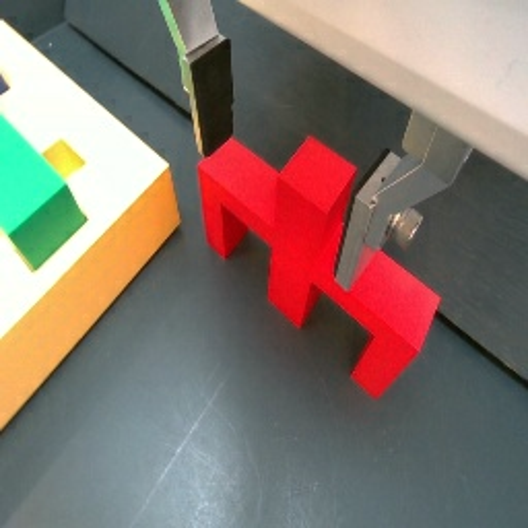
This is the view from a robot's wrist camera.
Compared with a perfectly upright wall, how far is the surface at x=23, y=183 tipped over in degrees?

89

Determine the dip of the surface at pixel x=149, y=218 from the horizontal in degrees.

89

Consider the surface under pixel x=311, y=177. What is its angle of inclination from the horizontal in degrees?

0

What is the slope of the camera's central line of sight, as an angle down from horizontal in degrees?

57

